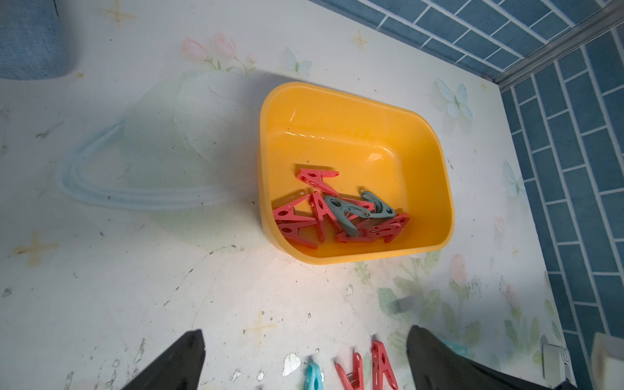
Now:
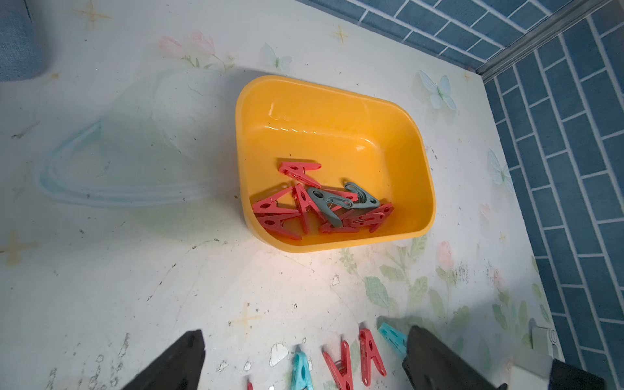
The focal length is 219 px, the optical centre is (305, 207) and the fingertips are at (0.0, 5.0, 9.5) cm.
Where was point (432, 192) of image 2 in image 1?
[450, 205]
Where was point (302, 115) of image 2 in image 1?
[322, 122]
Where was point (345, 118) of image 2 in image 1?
[364, 126]
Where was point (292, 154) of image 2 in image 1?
[310, 161]
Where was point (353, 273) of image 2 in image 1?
[366, 284]
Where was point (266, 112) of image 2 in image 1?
[287, 118]
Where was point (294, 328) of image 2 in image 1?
[307, 338]
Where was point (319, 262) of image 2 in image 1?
[334, 271]
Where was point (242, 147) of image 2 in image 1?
[265, 152]
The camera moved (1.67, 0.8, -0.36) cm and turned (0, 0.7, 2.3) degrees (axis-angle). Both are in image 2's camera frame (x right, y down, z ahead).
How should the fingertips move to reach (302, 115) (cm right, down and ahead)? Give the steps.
In image 1: (322, 122)
Lens distortion: small
With the camera's turn undone = (322, 122) rotated by (0, -0.7, -2.3) degrees = (316, 122)
Parallax in x = 316 − 302 = 14 px
Pixels from centre = 316 − 305 = 11 px
Depth = (focal length × move right − pixels from centre × move ahead) / parallax = (219 × 1.67 − 11 × (-0.36)) / 14 = (365.73 − (-3.96)) / 14 = 369.69 / 14 = 26.4 cm
Right of the camera ≈ -0.3 cm
Down from the camera ≈ -10.4 cm
Offset = (right, down, depth) − fingertips = (-0.3, -10.4, 26.4) − (0.0, 5.0, 9.5) = (-0.3, -15.4, 16.9) cm
Between the fingers? no
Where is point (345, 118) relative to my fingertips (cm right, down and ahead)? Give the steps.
In image 1: (364, 126)
Lens distortion: small
With the camera's turn undone = (364, 126) rotated by (0, -0.7, -2.3) degrees = (358, 124)
Parallax in x = 358 − 345 = 13 px
Pixels from centre = 358 − 305 = 53 px
Depth = (focal length × move right − pixels from centre × move ahead) / parallax = (219 × 1.67 − 53 × (-0.36)) / 13 = (365.73 − (-19.08)) / 13 = 384.81 / 13 = 29.6 cm
Right of the camera ≈ 5.4 cm
Down from the camera ≈ -11.4 cm
Offset = (right, down, depth) − fingertips = (5.4, -11.4, 29.6) − (0.0, 5.0, 9.5) = (5.4, -16.4, 20.1) cm
Between the fingers? no
